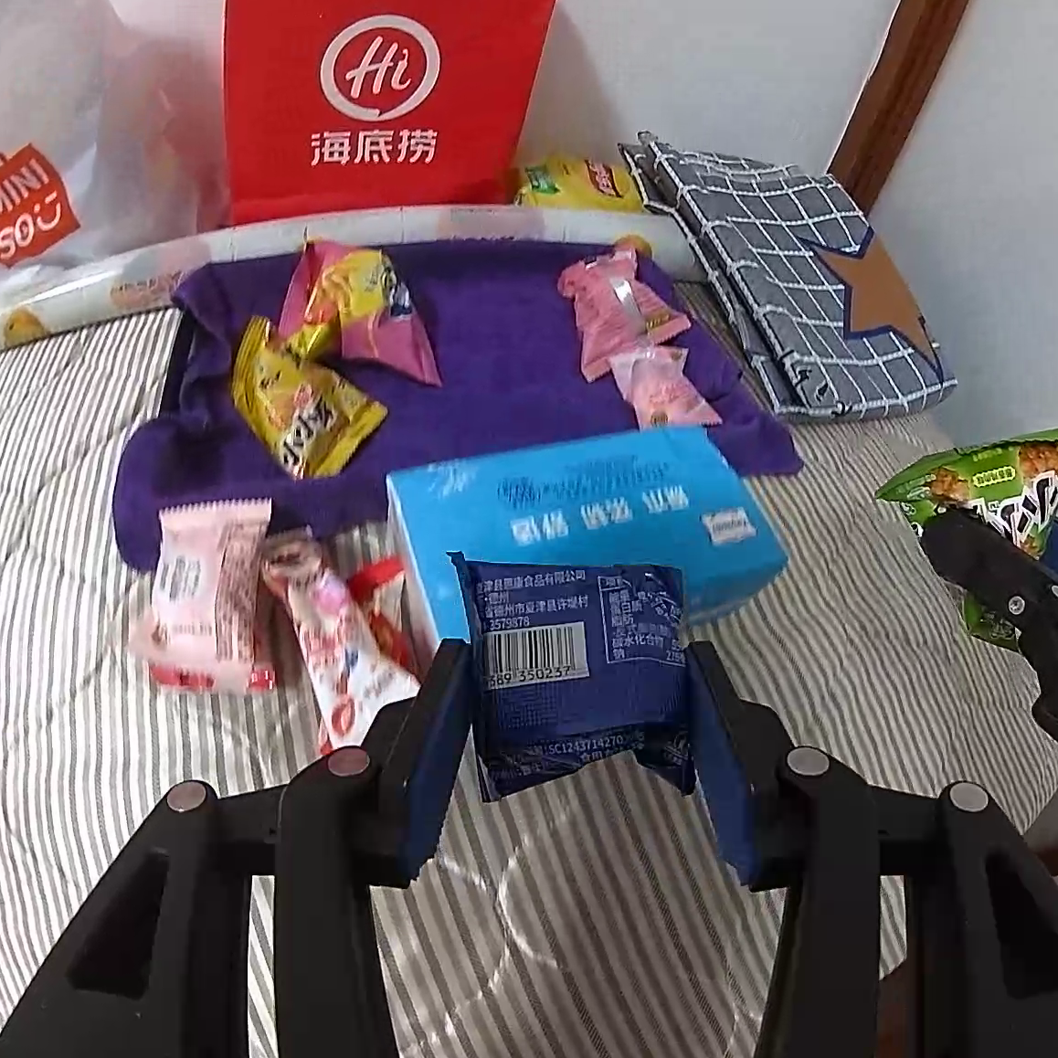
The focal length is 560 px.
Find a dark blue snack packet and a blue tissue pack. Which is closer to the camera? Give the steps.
Dark blue snack packet: pixel (577, 654), depth ≈ 11.0 cm
Blue tissue pack: pixel (643, 498), depth ≈ 23.1 cm
Compare the depths: 11.0 < 23.1
Closer to the camera: dark blue snack packet
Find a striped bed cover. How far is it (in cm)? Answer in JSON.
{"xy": [573, 923], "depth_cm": 17.8}
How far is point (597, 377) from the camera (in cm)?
35.8
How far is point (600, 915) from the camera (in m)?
0.18
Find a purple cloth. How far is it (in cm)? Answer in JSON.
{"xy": [506, 345], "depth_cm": 35.3}
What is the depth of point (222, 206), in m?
0.36
